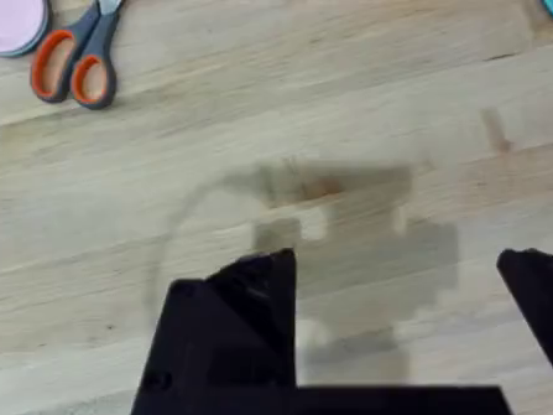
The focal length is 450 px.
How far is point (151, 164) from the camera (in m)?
0.43
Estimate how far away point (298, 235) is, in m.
0.43
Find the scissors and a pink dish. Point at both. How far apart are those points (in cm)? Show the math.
Scissors: at (89, 35), depth ≈ 42.2 cm
Pink dish: at (0, 24), depth ≈ 42.2 cm
Offset in the image plane ≈ 8.4 cm
Depth offset = 42.2 - 42.2 = 0.0 cm
Straight-line distance = sqrt(offset in the image plane^2 + depth offset^2) = sqrt(8.4^2 + 0.0^2) = 8.4 cm
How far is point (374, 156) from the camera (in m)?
0.43
